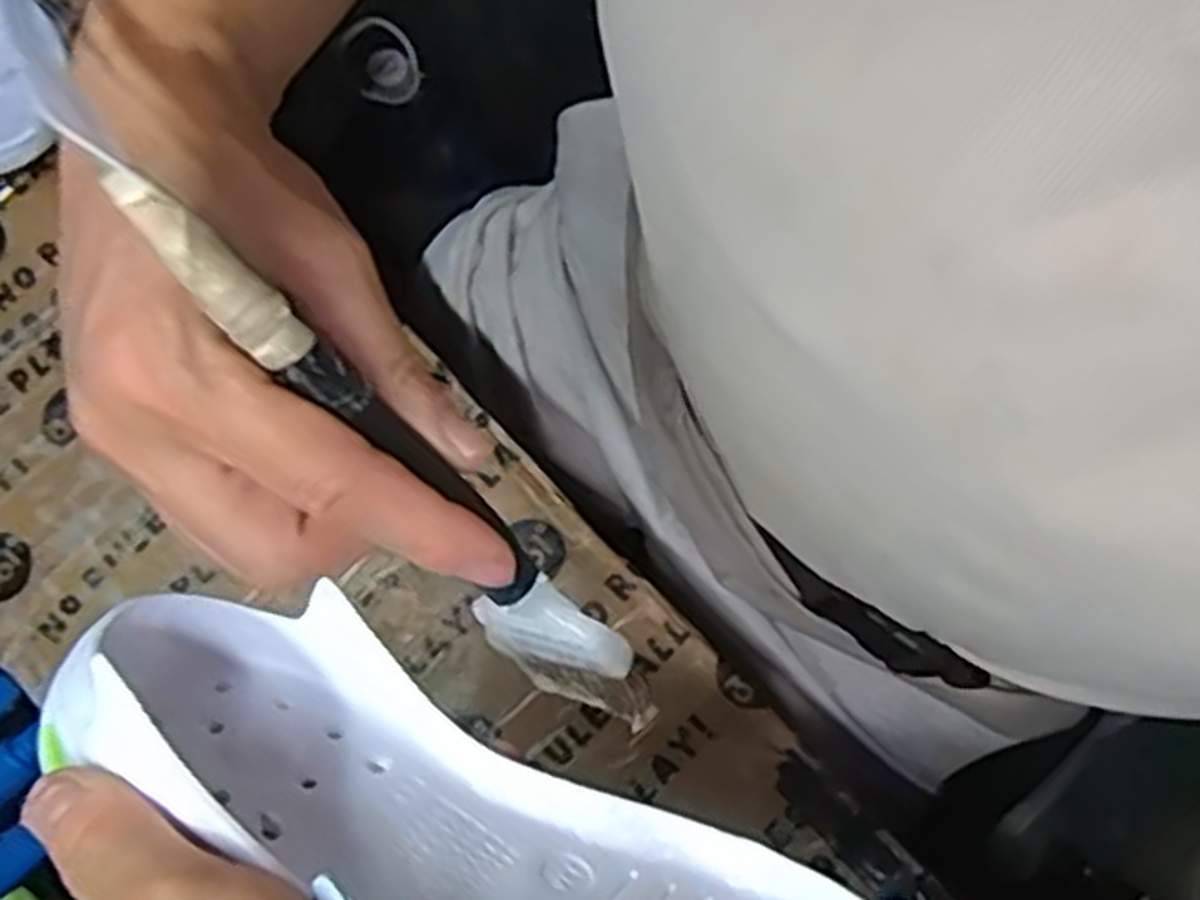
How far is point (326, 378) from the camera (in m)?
0.266
